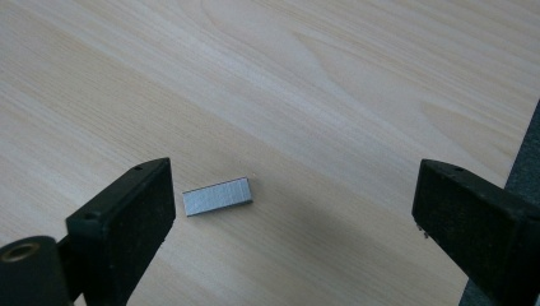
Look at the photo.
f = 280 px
* **viewer distance to the spot at pixel x=371, y=180:** 15 cm
* **closer to viewer the spot at pixel x=395, y=117 vs the spot at pixel x=129, y=276:** the spot at pixel x=129, y=276
* **the spot at pixel x=525, y=124 z distance from camera:** 15 cm
* **the spot at pixel x=259, y=72 depth:** 16 cm
* **straight-line distance the spot at pixel x=129, y=276 to the spot at pixel x=279, y=77:** 13 cm
